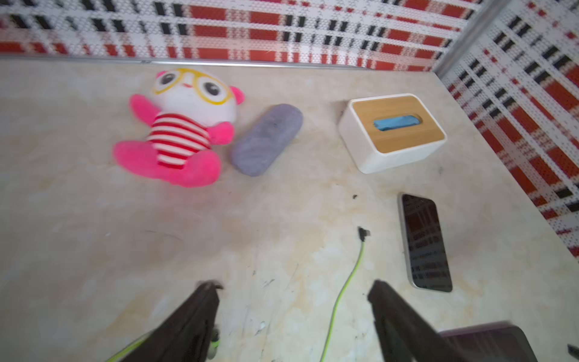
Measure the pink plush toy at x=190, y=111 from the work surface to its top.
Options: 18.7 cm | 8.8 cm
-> 8.8 cm
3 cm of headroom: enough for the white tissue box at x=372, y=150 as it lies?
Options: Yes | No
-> No
